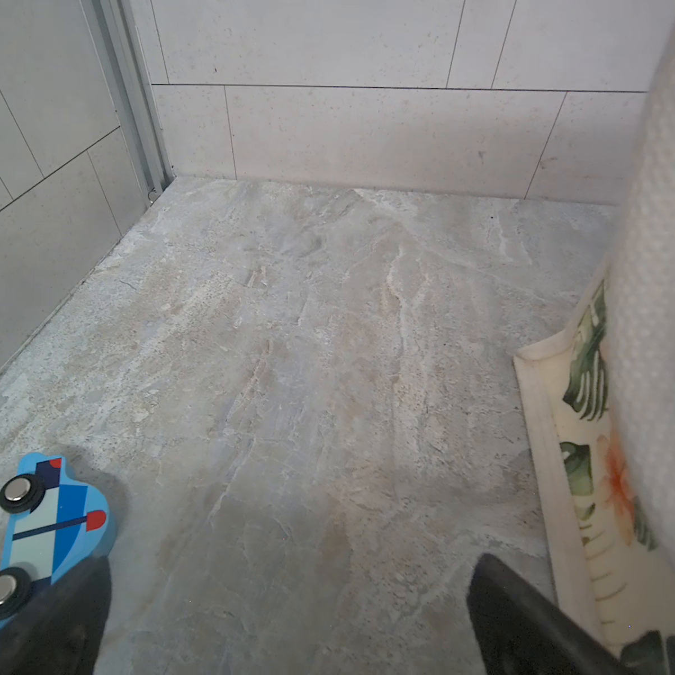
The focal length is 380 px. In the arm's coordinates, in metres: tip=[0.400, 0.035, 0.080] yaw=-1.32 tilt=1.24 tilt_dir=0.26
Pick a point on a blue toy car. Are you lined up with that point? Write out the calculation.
Blue toy car: pixel (52, 525)
Where the gripper would land if it went straight down: (300, 628)
Offset right in the picture: about -0.103 m
Offset up in the picture: about 0.033 m
Picture right, in the arm's axes = (cos(yaw), sin(yaw)) = (cos(-1.32), sin(-1.32)) = (0.248, -0.969)
Picture up, in the arm's axes = (-sin(yaw), cos(yaw)) = (0.969, 0.248)
Move = offset right * picture right + offset up * picture up = -0.103 * (0.248, -0.969) + 0.033 * (0.969, 0.248) = (0.006, 0.108) m
New position = tip + move = (0.400, 0.035) + (0.006, 0.108) = (0.406, 0.143) m
Length of the move = sqrt(0.006^2 + 0.108^2) = 0.108 m
Lined up (within 0.02 m)? 0.108 >= 0.02, so no
